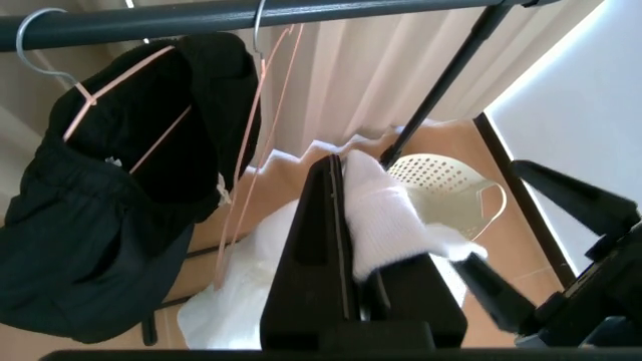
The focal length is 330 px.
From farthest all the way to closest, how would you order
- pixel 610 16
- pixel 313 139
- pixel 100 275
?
1. pixel 313 139
2. pixel 610 16
3. pixel 100 275

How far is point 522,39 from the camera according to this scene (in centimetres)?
113.3

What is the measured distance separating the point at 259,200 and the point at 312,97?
1.744ft

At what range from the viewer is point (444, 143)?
1.64m

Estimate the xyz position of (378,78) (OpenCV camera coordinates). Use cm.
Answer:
(21.4, -35.4, 116.1)

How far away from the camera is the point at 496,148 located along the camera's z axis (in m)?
1.59

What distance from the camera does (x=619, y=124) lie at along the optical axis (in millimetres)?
1075

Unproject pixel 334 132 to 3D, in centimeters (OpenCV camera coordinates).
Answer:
(7.1, -19.9, 142.1)

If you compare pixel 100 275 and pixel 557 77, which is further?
pixel 557 77

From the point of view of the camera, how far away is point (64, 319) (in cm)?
43.3

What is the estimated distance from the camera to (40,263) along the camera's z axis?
0.35m

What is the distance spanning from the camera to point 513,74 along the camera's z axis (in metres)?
1.33

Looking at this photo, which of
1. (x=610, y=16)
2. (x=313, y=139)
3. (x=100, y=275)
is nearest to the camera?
(x=100, y=275)

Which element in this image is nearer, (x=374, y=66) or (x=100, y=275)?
(x=100, y=275)

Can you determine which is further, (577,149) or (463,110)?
(463,110)

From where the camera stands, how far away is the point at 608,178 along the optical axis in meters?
1.14

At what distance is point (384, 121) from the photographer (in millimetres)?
1462

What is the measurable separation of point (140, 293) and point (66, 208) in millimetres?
253

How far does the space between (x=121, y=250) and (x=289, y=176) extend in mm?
1073

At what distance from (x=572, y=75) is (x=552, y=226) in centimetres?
62.6

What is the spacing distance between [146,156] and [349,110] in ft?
3.13

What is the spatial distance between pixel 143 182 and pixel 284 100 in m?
0.74

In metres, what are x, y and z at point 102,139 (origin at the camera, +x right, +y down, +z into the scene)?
(-0.242, -0.044, 0.367)
